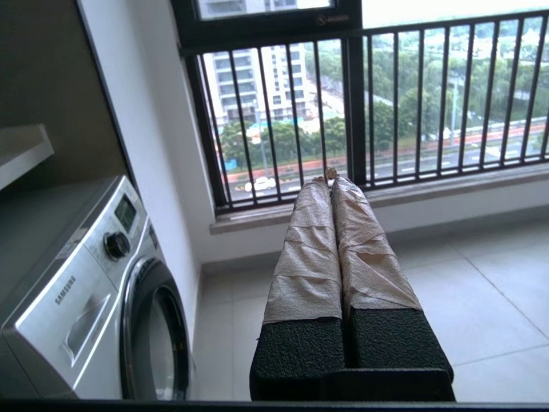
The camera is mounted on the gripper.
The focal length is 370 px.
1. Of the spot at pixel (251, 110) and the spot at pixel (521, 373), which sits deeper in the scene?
spot at pixel (251, 110)
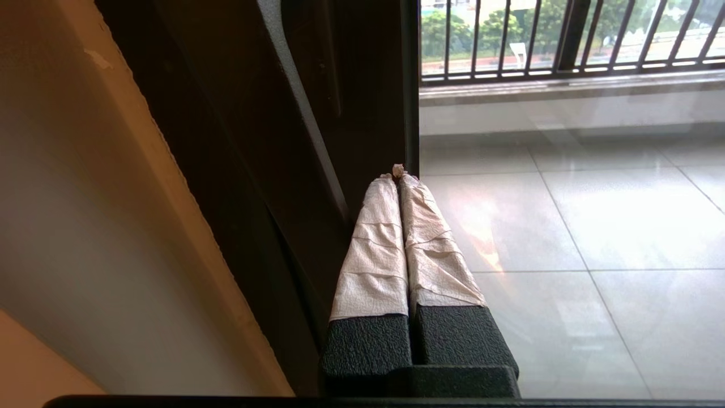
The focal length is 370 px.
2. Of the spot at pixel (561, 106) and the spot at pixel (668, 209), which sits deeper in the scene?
spot at pixel (561, 106)
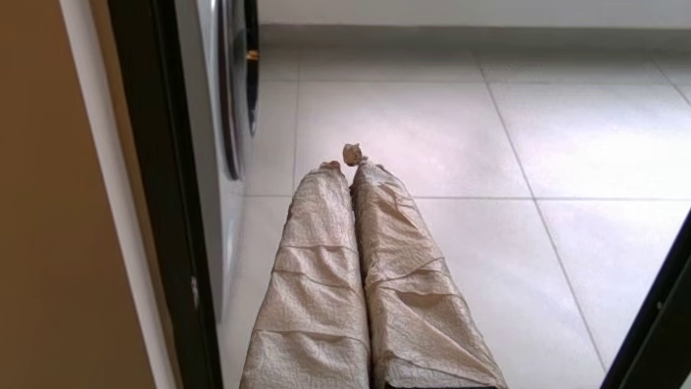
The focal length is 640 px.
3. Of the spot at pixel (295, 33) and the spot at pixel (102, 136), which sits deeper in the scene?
spot at pixel (295, 33)
